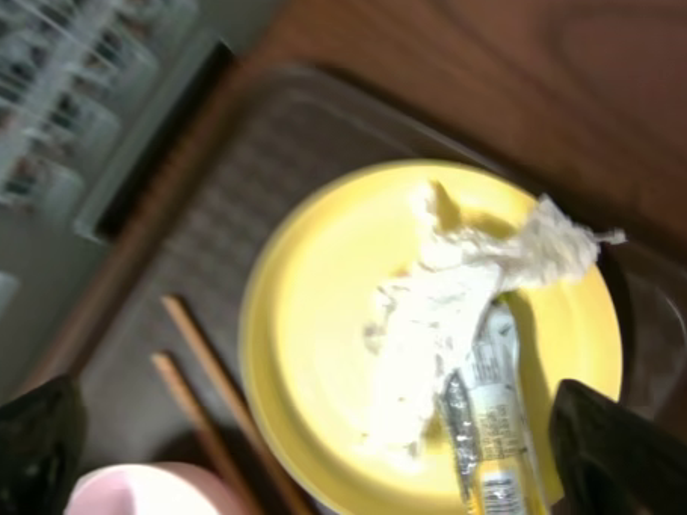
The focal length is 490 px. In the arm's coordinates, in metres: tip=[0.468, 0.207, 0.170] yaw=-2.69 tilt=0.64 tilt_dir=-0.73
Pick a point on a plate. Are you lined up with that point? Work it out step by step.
Plate: pixel (343, 242)
Spot straight below the gripper: (395, 361)
Offset right in the image ~ -0.030 m
Offset up in the image ~ 0.062 m
Image right, in the arm's axes = (cos(yaw), sin(yaw)) = (cos(-2.69), sin(-2.69)) = (-0.900, -0.436)
Image up, in the arm's axes = (-sin(yaw), cos(yaw)) = (0.436, -0.900)
Move = offset right * image right + offset up * image up = -0.030 * (-0.900, -0.436) + 0.062 * (0.436, -0.900) = (0.054, -0.043) m
New position = tip + move = (0.468, 0.207) + (0.054, -0.043) = (0.522, 0.164) m
Distance to move = sqrt(0.054**2 + (-0.043)**2) = 0.069 m
Lined up (within 0.02 m)? 0.069 >= 0.02, so no
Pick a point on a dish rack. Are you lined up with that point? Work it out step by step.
Dish rack: pixel (2, 67)
Spot straight below the gripper: (395, 361)
Offset right in the image ~ -0.284 m
Offset up in the image ~ 0.200 m
Image right, in the arm's axes = (cos(yaw), sin(yaw)) = (cos(-2.69), sin(-2.69)) = (-0.900, -0.436)
Image up, in the arm's axes = (-sin(yaw), cos(yaw)) = (0.436, -0.900)
Move = offset right * image right + offset up * image up = -0.284 * (-0.900, -0.436) + 0.200 * (0.436, -0.900) = (0.343, -0.056) m
New position = tip + move = (0.468, 0.207) + (0.343, -0.056) = (0.811, 0.151) m
Distance to move = sqrt(0.343**2 + (-0.056)**2) = 0.348 m
Lined up (within 0.02 m)? 0.348 >= 0.02, so no
